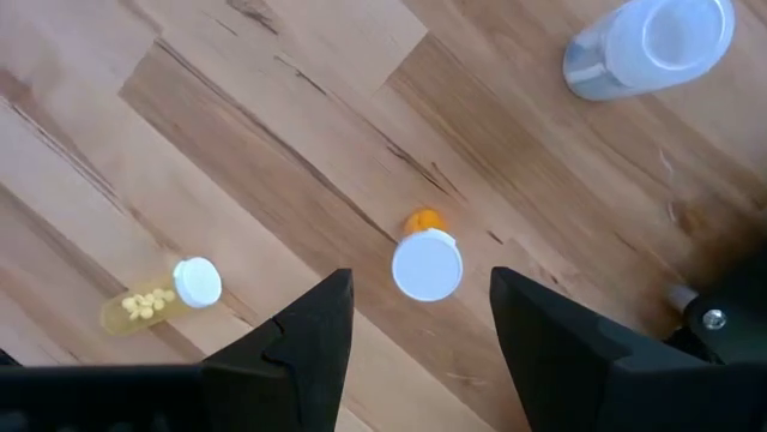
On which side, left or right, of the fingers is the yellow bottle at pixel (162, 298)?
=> left
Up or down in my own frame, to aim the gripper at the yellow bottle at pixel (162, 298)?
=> down
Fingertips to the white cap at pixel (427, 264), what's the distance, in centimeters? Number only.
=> 3.6
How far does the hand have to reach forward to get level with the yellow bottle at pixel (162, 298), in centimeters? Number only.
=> 9.9
